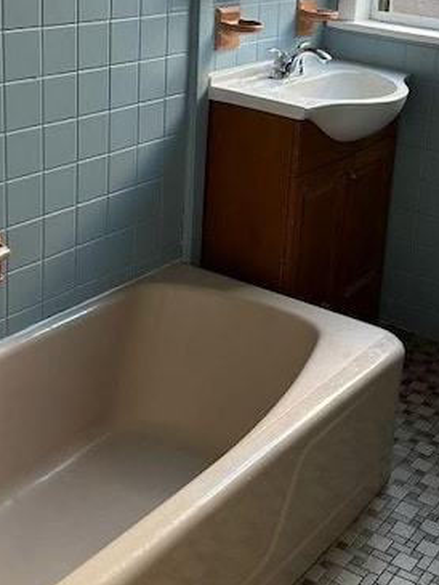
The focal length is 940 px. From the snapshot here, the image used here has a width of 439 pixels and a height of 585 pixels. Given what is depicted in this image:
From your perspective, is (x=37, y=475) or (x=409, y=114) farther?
(x=409, y=114)

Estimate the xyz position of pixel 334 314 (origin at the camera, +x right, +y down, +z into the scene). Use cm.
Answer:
(30, 6, 244)

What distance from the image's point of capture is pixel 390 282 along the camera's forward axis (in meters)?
3.26

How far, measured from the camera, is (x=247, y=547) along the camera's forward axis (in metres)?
1.92

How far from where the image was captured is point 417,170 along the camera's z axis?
305 cm

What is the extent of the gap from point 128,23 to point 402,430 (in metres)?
1.39

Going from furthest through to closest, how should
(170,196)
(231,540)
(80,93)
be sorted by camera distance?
1. (170,196)
2. (80,93)
3. (231,540)

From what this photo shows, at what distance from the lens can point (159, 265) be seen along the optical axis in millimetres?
2646

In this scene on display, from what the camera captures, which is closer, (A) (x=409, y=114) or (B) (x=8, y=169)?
(B) (x=8, y=169)

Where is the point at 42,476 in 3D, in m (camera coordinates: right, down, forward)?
(-0.42, 0.44, 2.36)

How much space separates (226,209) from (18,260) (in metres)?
0.70

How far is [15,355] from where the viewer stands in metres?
2.22

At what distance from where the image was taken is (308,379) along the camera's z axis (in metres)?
2.15

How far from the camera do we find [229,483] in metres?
1.81

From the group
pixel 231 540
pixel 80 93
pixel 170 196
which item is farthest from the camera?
pixel 170 196

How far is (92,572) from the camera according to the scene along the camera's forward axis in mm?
1583

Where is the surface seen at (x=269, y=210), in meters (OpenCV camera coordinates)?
(0.14, -0.23, 2.59)

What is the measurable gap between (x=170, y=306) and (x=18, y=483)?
0.58 meters

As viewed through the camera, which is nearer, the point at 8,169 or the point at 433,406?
the point at 8,169

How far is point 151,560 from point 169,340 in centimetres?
98

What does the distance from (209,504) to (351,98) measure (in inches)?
61.0

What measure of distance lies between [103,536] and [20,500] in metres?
0.23

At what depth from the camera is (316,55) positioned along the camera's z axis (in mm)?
2941
